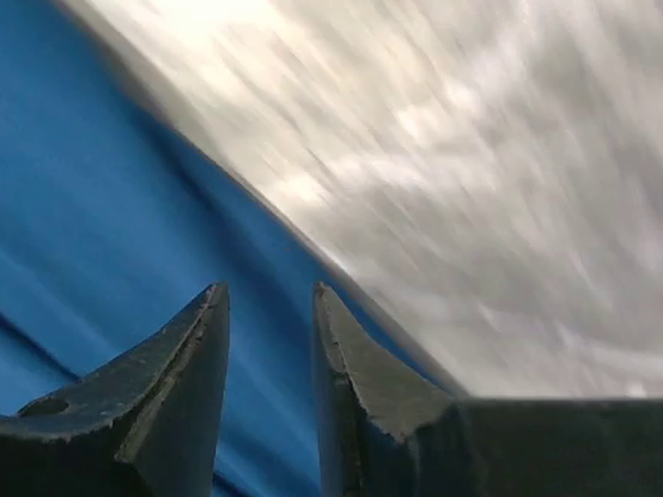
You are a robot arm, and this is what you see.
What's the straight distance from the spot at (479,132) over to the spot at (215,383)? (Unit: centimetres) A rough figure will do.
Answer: Roughly 9 centimetres.
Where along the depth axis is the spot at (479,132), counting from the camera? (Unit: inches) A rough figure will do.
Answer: 6 inches, roughly.
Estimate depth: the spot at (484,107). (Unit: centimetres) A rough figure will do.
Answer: 15 centimetres from the camera.
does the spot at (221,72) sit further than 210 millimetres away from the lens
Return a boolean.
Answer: false
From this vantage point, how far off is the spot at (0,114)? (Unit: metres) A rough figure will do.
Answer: That's 0.17 metres.
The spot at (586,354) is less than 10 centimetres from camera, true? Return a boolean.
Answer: false
